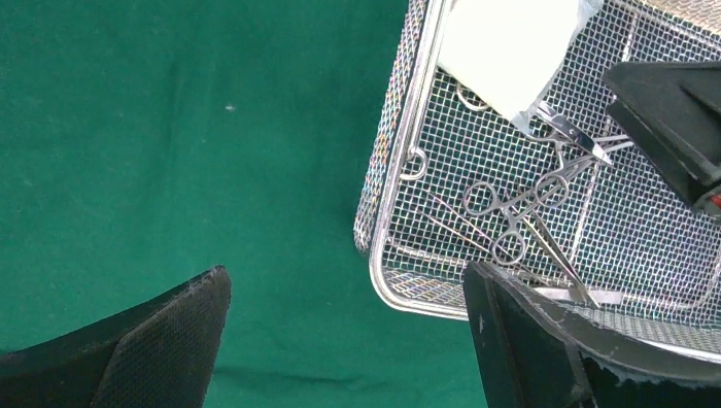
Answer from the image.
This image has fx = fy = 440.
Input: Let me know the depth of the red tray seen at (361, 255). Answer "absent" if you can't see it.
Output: absent
Input: In three-dimensional space, how far apart are the surface at (407, 128) and the surface at (288, 241)?
Output: around 10.9 cm
Input: How far away does the scissor-like instruments seen at (511, 217) sit from the point where this was shot? Answer "absent" if you can't see it.
Output: around 29.9 cm
